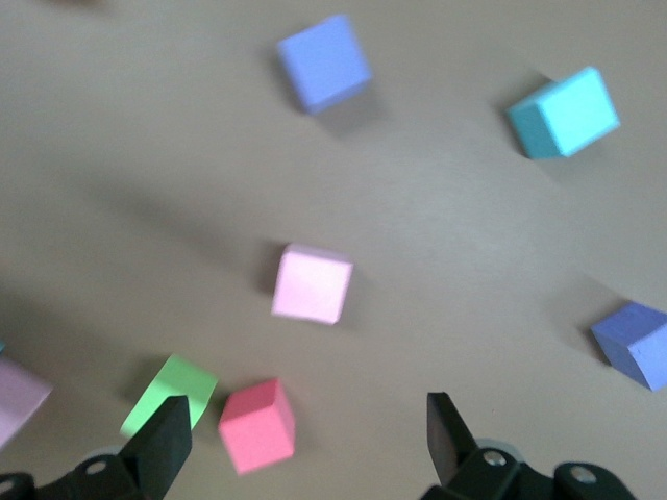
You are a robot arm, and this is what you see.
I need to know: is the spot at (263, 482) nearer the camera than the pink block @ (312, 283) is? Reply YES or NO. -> NO
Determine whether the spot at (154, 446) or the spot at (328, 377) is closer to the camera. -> The spot at (154, 446)
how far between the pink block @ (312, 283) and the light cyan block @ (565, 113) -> 0.290 m
